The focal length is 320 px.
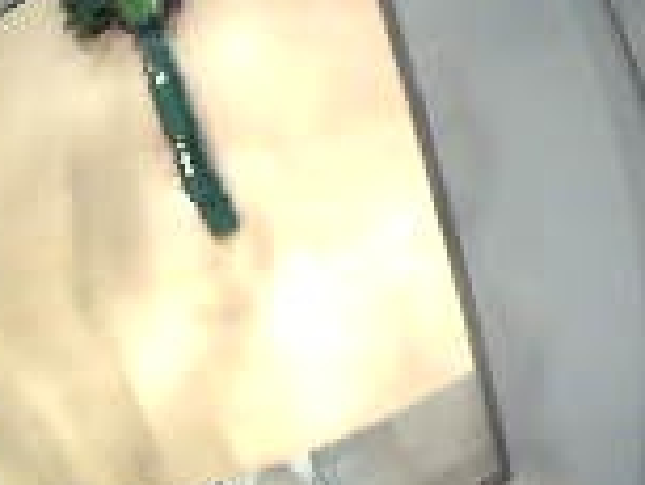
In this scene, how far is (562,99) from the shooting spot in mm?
555

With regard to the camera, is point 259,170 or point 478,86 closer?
point 259,170

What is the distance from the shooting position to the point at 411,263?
17.07 inches

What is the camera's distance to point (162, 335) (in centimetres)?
37.0

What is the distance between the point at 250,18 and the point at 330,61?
133 millimetres

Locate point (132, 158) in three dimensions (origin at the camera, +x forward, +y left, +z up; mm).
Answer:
(370, 239, 101)

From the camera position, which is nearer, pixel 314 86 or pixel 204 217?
pixel 204 217

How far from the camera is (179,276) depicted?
0.377m

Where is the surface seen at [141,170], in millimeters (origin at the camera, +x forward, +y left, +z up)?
(372, 226, 85)

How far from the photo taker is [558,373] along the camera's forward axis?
0.768 metres

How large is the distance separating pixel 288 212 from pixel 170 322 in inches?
7.74

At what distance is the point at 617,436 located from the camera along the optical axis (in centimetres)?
56.2

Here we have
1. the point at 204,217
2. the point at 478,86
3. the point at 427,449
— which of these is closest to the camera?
the point at 204,217

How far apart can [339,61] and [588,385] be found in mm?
1047

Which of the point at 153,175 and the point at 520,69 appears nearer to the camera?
the point at 153,175

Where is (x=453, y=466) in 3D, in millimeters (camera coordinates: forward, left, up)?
(1144, -527, -1016)

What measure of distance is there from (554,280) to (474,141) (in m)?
0.501

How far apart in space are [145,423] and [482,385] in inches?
51.01

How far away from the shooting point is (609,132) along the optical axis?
0.468 meters

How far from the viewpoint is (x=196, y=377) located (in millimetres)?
374

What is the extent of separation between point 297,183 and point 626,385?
37.19 inches

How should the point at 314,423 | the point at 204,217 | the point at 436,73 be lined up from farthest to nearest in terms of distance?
the point at 436,73
the point at 314,423
the point at 204,217

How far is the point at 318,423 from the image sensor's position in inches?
15.67
